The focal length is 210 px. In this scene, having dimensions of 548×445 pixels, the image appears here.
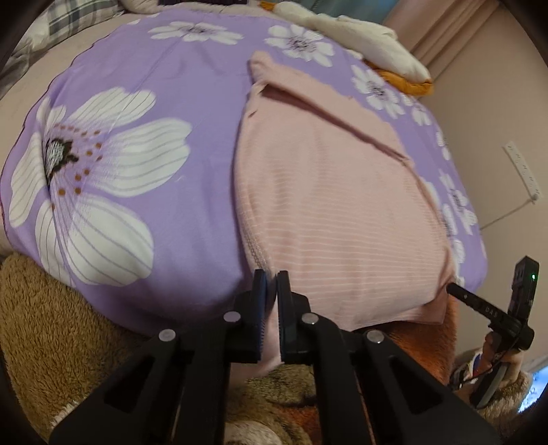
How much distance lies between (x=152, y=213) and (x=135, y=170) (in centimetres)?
3.9

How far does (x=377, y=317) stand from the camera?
19.8cm

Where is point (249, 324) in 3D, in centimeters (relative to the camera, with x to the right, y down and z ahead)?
(-1.0, 4.0, 7.6)

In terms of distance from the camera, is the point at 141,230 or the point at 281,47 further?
the point at 281,47

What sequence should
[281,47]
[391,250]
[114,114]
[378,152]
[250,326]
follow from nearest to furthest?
1. [250,326]
2. [114,114]
3. [391,250]
4. [378,152]
5. [281,47]

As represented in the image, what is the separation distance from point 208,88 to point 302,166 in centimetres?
15.4

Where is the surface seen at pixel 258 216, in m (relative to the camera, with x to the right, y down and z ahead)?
(-0.012, -0.006, 0.149)

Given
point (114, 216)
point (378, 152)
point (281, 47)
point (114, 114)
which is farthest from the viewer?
point (281, 47)

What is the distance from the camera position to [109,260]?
98mm

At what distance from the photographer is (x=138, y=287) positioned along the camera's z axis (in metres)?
0.11

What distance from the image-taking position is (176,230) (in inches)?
4.92

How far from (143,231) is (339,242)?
0.15 meters

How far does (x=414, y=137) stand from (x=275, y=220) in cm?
63.9

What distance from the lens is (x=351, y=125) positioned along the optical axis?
0.28 metres

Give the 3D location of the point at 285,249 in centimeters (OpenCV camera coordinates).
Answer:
(0.7, 1.8, 14.8)

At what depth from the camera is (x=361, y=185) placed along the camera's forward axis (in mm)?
226

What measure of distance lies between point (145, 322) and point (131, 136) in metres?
0.15

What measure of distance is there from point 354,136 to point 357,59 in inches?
23.13

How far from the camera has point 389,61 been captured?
55.3cm

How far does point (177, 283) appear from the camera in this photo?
0.12 m

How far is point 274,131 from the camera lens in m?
0.20

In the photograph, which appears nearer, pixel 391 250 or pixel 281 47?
pixel 391 250

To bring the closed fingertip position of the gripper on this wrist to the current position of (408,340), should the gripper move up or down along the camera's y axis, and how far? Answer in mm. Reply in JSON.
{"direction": "down", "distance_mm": 150}

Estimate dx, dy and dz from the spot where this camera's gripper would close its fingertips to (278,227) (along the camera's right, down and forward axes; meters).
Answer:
(0.003, -0.033, 0.022)

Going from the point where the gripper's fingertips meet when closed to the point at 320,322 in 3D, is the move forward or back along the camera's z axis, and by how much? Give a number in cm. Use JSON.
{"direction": "back", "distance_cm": 5.6}

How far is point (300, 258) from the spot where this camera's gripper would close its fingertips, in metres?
0.03

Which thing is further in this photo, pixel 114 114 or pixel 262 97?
pixel 262 97
